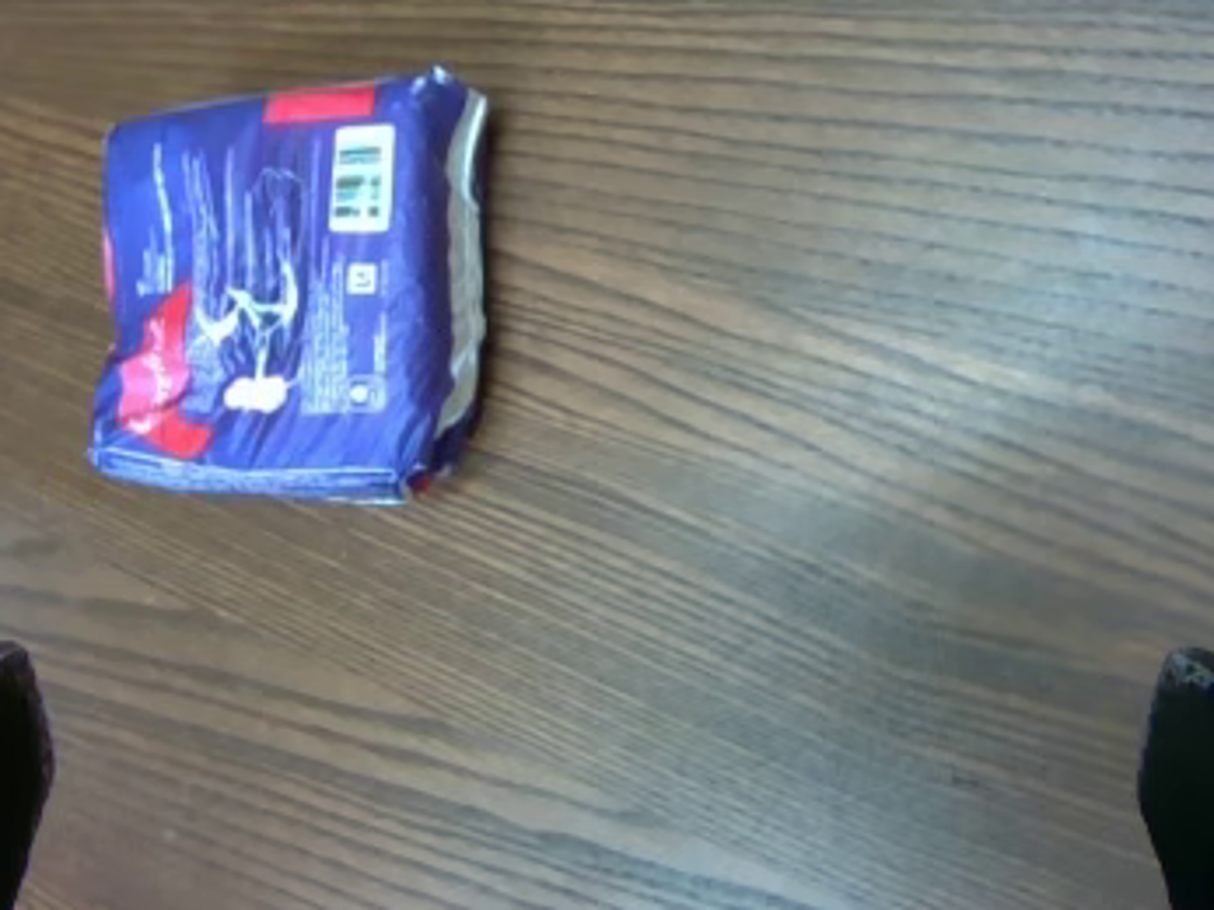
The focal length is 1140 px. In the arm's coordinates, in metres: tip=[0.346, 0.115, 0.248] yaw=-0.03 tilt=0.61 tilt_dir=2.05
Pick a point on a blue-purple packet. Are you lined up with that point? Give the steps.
Blue-purple packet: at (292, 239)
Going straight down, the gripper lands at: (876, 492)
Gap right in the image: about -0.165 m
Gap up in the image: about 0.075 m
Image right, in the arm's axes = (cos(yaw), sin(yaw)) = (cos(-0.03), sin(-0.03)) = (1.000, -0.030)
Image up, in the arm's axes = (-sin(yaw), cos(yaw)) = (0.030, 1.000)
Move = gap right * image right + gap up * image up = -0.165 * (1.000, -0.030) + 0.075 * (0.030, 1.000) = (-0.163, 0.080) m
Goal = tip + move = (0.346, 0.115) + (-0.163, 0.080) = (0.183, 0.195) m
Distance to move = sqrt((-0.163)^2 + 0.080^2) = 0.182 m
Lined up (within 0.02 m)? 0.182 >= 0.02, so no
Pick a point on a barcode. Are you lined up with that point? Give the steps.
Barcode: at (362, 141)
Going straight down, the gripper lands at: (876, 492)
Gap right in the image: about -0.143 m
Gap up in the image: about 0.104 m
Image right, in the arm's axes = (cos(yaw), sin(yaw)) = (cos(-0.03), sin(-0.03)) = (1.000, -0.030)
Image up, in the arm's axes = (-sin(yaw), cos(yaw)) = (0.030, 1.000)
Move = gap right * image right + gap up * image up = -0.143 * (1.000, -0.030) + 0.104 * (0.030, 1.000) = (-0.140, 0.108) m
Goal = tip + move = (0.346, 0.115) + (-0.140, 0.108) = (0.206, 0.223) m
Distance to move = sqrt((-0.140)^2 + 0.108^2) = 0.177 m
Lined up (within 0.02 m)? 0.177 >= 0.02, so no
